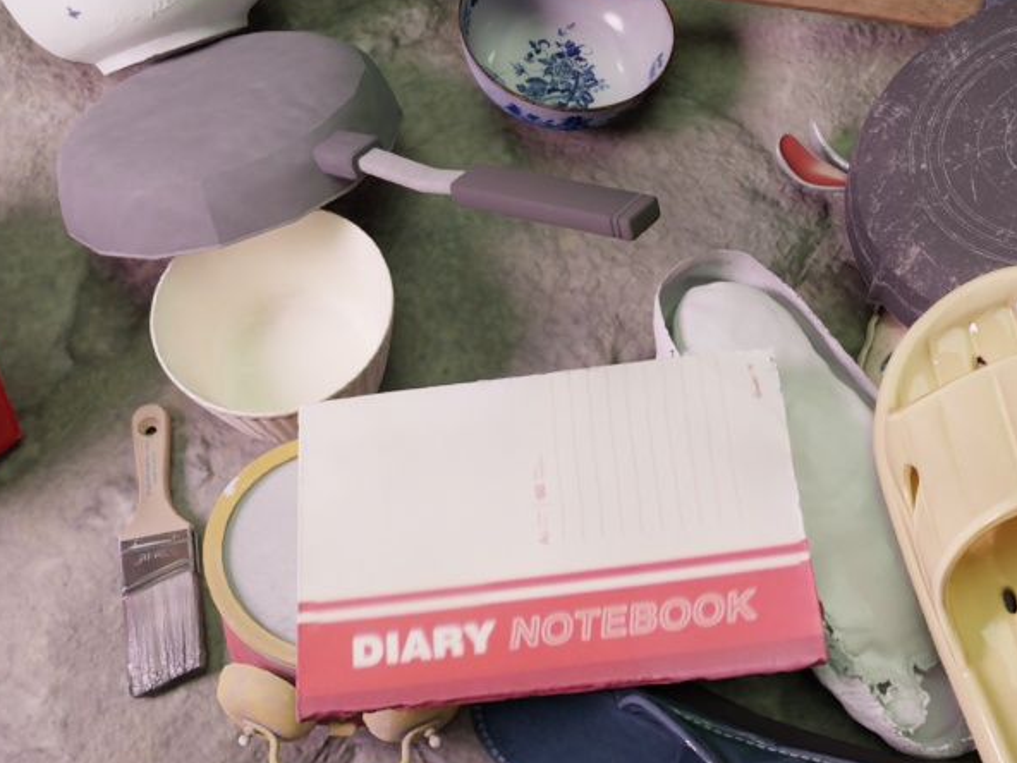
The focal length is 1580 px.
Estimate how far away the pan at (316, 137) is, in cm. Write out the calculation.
Edge pixels: (65, 228), (658, 202)
Real span parallel to the image plane ≈ 27.5 cm
Span in pixels = √((658 − 65)² + (228 − 202)²) = 594 px
Depth = focal length × real span / span in pixels = 1580 × 27.5 / 594 = 73.1 cm
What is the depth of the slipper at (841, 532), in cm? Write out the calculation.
Edge pixels: (707, 253), (954, 756)
Real span parallel to the image plane ≈ 24.9 cm
Span in pixels = √((954 − 707)² + (756 − 253)²) = 560 px
Depth = focal length × real span / span in pixels = 1580 × 24.9 / 560 = 70.3 cm
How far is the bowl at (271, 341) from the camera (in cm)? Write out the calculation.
Edge pixels: (149, 325), (393, 325)
Real span parallel to the image plane ≈ 11.8 cm
Span in pixels = 393 − 149 = 244 px
Depth = focal length × real span / span in pixels = 1580 × 11.8 / 244 = 76.4 cm
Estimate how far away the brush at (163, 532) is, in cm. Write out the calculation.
Edge pixels: (148, 405), (166, 688)
Real span parallel to the image plane ≈ 13.5 cm
Span in pixels = √((166 − 148)² + (688 − 405)²) = 284 px
Depth = focal length × real span / span in pixels = 1580 × 13.5 / 284 = 75.1 cm
